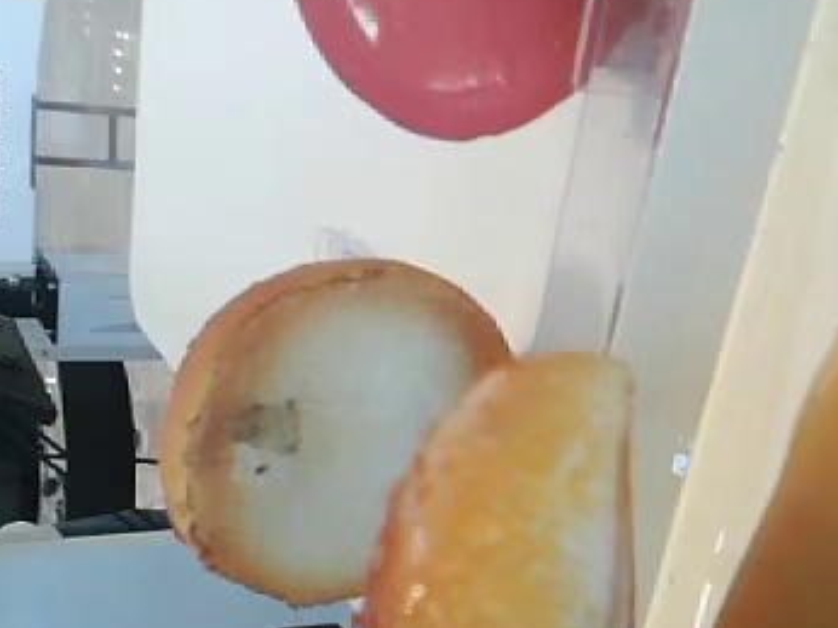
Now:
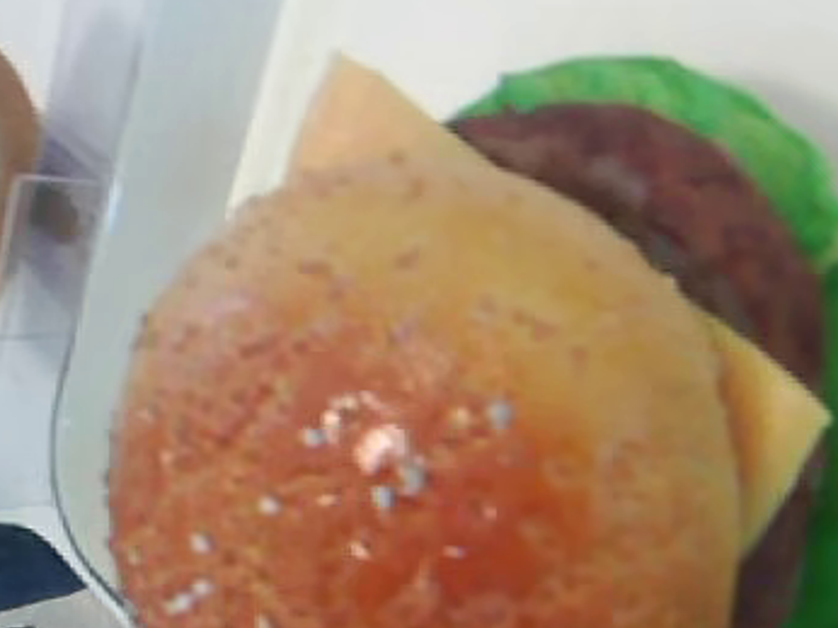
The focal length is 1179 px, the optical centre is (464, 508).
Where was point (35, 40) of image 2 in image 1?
[507, 284]
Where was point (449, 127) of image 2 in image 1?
out of view
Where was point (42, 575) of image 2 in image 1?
out of view
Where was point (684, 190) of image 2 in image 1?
out of view
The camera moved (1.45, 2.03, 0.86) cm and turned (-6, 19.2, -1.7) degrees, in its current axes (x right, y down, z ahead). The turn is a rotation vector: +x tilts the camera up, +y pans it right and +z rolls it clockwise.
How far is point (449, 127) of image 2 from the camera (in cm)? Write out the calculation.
Match in image 1: out of view, so can't triangulate
Estimated depth: about 16.2 cm
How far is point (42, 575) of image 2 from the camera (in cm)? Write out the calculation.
Match in image 1: out of view, so can't triangulate
Estimated depth: about 152.9 cm
